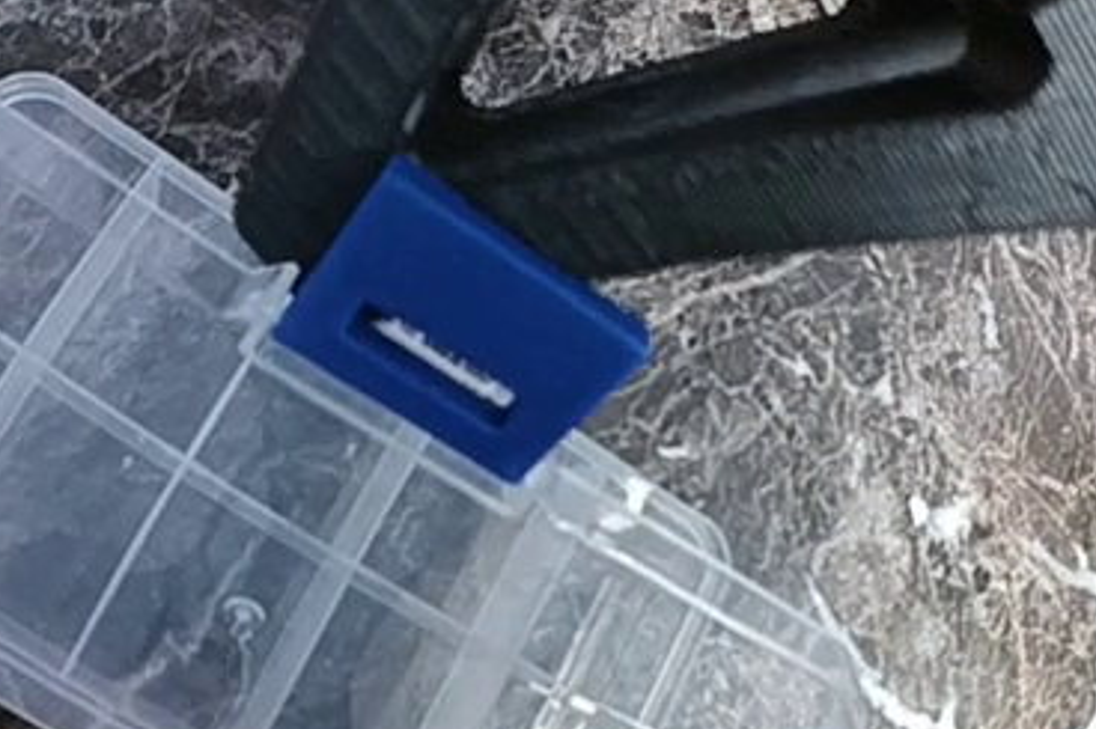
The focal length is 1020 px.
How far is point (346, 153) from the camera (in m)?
0.078
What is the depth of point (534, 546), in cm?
15.8
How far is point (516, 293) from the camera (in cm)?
7.8
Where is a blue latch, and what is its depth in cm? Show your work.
Position in the image: (430, 310)
Edges: (335, 243), (584, 417)
Size in pixels = sqrt((584 - 335)**2 + (417 - 243)**2) = 304 px
Real size ~ 2.4 cm
Depth = focal length * real size / size in pixels = 1020 * 2.4 / 304 = 8.1 cm
